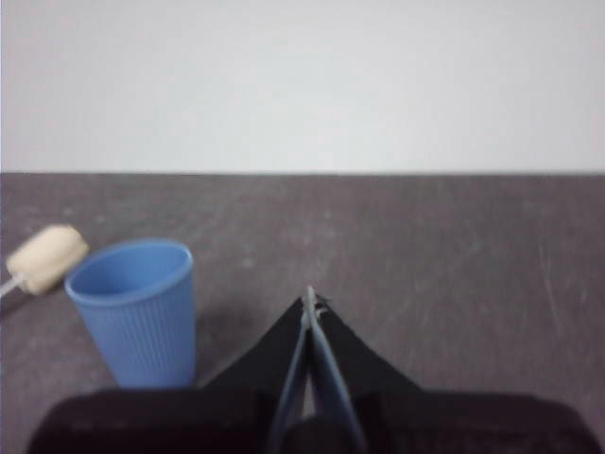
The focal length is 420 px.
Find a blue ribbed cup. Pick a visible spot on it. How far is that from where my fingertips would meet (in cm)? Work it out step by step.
Where the fingertips would meet: pixel (309, 307), depth ≈ 13.4 cm
Blue ribbed cup: pixel (137, 344), depth ≈ 28.8 cm
Forward = object depth - fingertip depth = 28.8 - 13.4 = 15.4 cm
Right of the fingertips ≈ -11.6 cm
Down from the fingertips ≈ 5.4 cm
Distance = √(forward² + right² + down²) = √(15.4² + (-11.6)² + 5.4²) = 20.0 cm
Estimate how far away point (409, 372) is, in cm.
33.9
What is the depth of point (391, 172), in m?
0.76
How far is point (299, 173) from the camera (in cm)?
78.3
